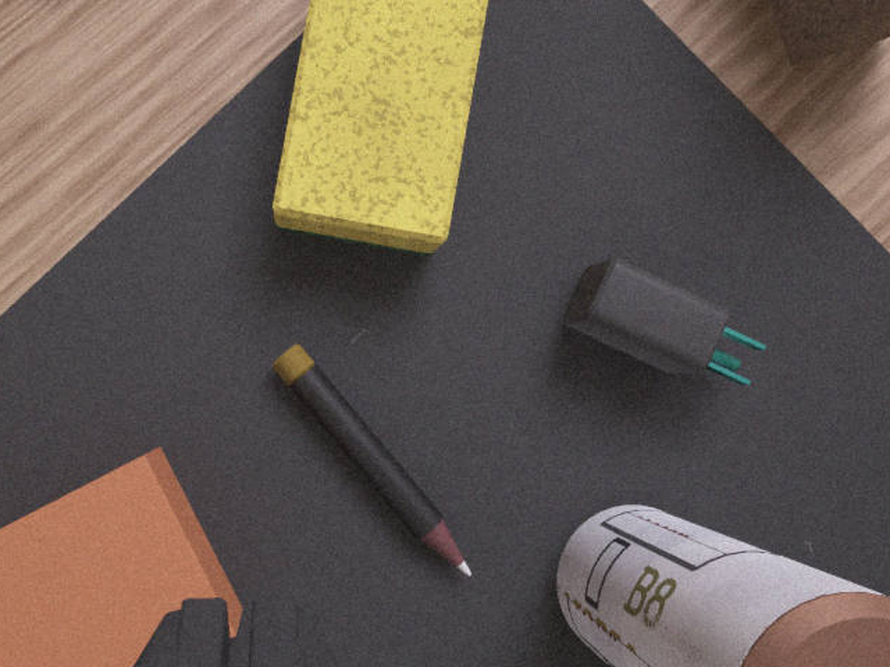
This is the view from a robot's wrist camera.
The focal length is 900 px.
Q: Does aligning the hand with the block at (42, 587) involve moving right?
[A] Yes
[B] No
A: B
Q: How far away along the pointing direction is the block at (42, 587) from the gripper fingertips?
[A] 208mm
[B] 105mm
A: B
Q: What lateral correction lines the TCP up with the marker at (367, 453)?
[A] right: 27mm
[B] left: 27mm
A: A
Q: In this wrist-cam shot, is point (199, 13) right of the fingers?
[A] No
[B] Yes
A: A
